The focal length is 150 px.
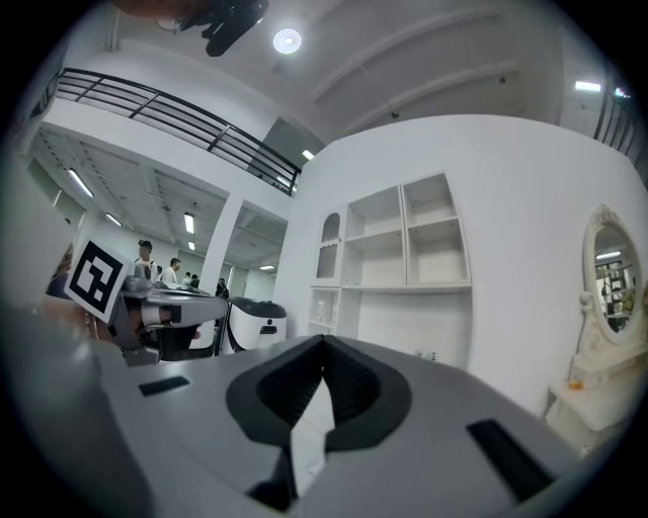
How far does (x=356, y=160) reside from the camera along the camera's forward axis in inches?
65.25

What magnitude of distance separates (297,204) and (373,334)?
2172 mm

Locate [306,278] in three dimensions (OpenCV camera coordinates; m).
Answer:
(-0.223, 0.208, 1.640)

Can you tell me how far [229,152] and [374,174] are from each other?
2.374 metres

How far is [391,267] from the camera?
100.8cm

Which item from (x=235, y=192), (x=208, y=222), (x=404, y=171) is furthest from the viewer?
(x=208, y=222)

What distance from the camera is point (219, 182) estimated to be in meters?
1.688

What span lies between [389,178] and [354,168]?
0.576 m

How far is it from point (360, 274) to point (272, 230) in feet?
8.081

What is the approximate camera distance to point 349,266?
1.035 metres

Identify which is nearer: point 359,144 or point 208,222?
point 359,144

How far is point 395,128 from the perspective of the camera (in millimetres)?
1361

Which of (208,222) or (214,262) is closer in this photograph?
(214,262)

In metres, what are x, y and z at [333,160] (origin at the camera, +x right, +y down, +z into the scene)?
(0.103, -1.497, 2.061)

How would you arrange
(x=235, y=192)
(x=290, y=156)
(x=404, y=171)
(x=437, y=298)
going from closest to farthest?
(x=437, y=298) → (x=404, y=171) → (x=235, y=192) → (x=290, y=156)

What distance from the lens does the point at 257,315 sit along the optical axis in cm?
118.4

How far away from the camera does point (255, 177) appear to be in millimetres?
2093

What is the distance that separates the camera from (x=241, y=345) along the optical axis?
104.5 cm

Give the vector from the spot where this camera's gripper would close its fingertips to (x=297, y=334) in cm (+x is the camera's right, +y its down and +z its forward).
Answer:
(-30.1, 72.7, 137.8)

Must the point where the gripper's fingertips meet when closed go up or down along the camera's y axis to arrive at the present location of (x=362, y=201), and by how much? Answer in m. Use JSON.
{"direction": "up", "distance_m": 0.483}

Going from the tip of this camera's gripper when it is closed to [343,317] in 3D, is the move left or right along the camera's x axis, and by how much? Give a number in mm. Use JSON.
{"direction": "right", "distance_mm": 115}

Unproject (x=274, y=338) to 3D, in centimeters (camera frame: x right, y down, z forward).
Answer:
(-47.3, 71.9, 126.4)

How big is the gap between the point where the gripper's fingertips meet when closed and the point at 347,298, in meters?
0.913

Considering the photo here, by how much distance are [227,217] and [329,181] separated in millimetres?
1434

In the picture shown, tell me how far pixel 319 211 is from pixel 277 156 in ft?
6.327

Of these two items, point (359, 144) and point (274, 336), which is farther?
point (359, 144)

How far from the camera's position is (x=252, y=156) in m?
2.322
